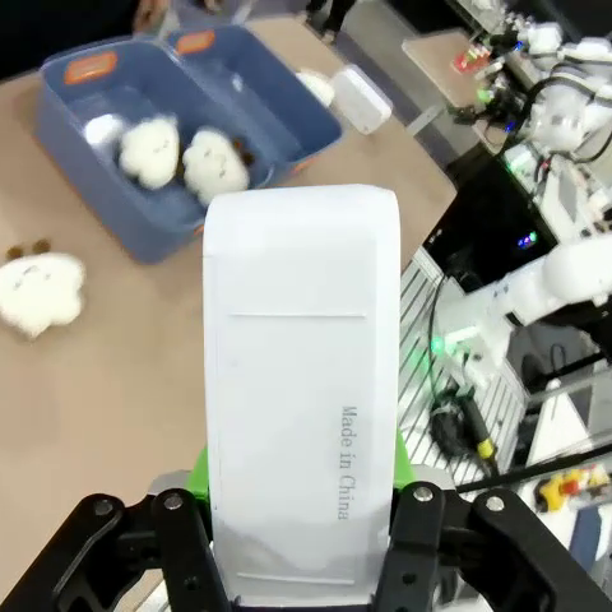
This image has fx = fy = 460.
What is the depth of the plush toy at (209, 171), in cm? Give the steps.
Actual size ~ 9.1 cm
Edge pixels: (190, 189), (241, 142)
Size in the image = sqrt((241 - 190)**2 + (189 - 142)**2) = 69 px
Distance = focal length * actual size / size in the image = 460 * 9.1 / 69 = 60.7 cm
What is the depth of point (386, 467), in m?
0.098
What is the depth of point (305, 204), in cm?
9.6
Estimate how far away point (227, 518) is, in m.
0.103
